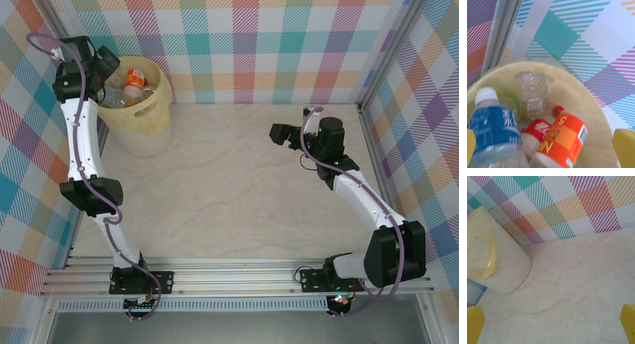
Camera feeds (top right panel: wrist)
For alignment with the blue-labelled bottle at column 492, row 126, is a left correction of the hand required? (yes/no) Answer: Yes.
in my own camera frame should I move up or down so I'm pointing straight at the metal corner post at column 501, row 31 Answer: up
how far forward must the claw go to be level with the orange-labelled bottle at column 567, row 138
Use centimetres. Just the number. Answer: 7.4
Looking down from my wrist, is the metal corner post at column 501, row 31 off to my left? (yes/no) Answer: Yes.
